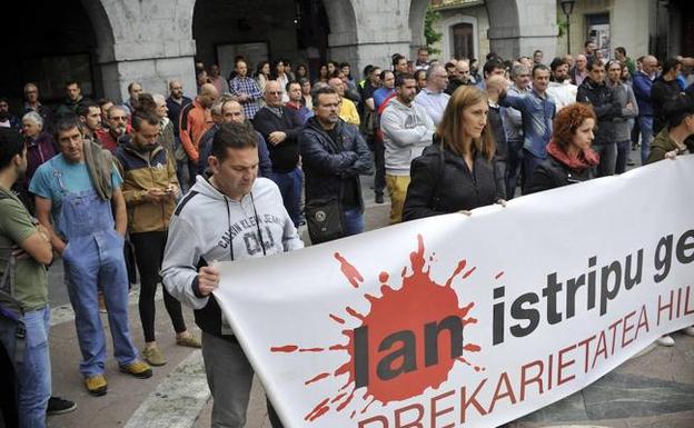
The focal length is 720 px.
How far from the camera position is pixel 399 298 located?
3.27 metres

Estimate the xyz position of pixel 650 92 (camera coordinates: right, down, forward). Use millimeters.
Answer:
(4581, -1832, 10836)

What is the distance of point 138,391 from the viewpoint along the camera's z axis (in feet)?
14.9

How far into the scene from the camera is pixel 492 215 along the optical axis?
3.60 metres

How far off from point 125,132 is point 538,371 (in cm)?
463

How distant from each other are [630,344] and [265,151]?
129 inches

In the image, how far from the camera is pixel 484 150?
4078 mm

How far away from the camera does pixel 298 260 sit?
3049mm

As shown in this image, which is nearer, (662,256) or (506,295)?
(506,295)

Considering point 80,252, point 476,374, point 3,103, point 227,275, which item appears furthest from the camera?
point 3,103

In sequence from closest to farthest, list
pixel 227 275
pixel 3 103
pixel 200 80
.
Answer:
1. pixel 227 275
2. pixel 3 103
3. pixel 200 80

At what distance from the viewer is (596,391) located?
4164 millimetres

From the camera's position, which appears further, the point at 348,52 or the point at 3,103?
the point at 348,52

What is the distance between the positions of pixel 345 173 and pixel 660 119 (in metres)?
6.51

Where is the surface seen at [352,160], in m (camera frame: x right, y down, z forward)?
(0.04, -0.42, 5.64)

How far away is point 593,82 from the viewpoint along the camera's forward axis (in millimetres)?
8633

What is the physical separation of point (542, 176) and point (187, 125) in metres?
4.92

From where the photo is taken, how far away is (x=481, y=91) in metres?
3.98

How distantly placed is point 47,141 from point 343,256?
518 centimetres

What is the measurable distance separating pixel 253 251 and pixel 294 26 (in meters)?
16.9

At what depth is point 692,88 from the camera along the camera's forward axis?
638 cm

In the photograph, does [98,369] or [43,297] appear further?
[98,369]

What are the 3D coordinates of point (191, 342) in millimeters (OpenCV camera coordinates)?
(-1118, 929, 5164)
